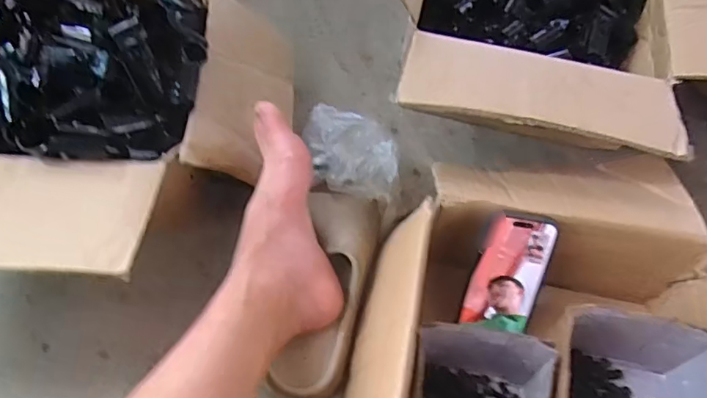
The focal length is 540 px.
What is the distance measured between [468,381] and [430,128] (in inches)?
13.74

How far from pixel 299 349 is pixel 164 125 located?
0.867 feet

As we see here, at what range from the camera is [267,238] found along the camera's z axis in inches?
20.06

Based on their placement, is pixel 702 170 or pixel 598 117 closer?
pixel 598 117

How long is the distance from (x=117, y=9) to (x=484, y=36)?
1.589 ft

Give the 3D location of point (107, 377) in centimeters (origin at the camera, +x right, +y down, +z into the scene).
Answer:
(-24.2, 17.5, 53.2)

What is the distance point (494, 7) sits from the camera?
0.790 metres

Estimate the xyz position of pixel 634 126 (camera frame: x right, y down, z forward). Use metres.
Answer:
(0.289, -0.074, 0.558)

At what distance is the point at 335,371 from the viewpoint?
52.9cm

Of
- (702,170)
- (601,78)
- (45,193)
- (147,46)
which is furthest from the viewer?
(702,170)

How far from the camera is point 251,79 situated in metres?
0.642

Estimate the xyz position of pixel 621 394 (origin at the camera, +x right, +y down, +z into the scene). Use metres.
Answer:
(0.273, 0.199, 0.551)

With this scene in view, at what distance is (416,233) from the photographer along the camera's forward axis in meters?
0.513

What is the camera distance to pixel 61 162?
20.01 inches

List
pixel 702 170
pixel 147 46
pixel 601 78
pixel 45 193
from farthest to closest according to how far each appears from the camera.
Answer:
pixel 702 170, pixel 601 78, pixel 147 46, pixel 45 193

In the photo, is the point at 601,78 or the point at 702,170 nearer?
the point at 601,78

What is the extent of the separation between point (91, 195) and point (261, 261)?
0.165 metres

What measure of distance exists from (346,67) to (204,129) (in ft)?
1.037

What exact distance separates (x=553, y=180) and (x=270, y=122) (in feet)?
1.014

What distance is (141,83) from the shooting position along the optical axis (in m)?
0.556

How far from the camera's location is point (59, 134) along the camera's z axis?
50.4 cm

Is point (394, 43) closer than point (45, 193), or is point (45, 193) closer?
point (45, 193)

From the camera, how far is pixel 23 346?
21.71 inches
